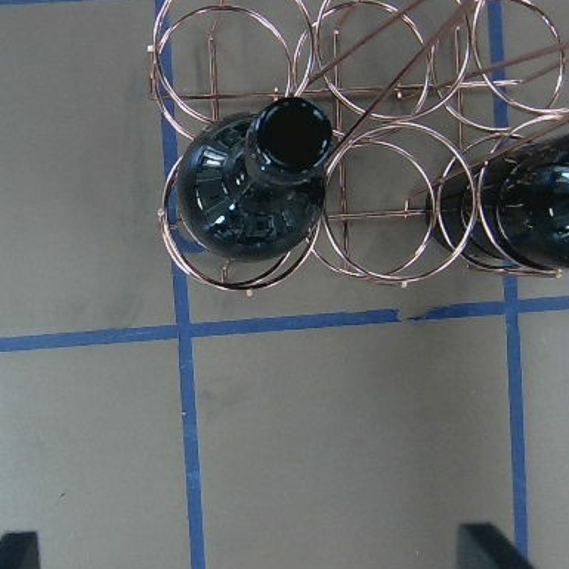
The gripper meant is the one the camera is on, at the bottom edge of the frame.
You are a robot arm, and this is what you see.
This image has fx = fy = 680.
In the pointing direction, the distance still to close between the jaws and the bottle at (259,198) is 14.8 centimeters.
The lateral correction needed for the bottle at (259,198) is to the right.
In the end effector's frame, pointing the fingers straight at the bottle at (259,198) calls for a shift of 1.7 centimeters to the right and 8.6 centimeters up.
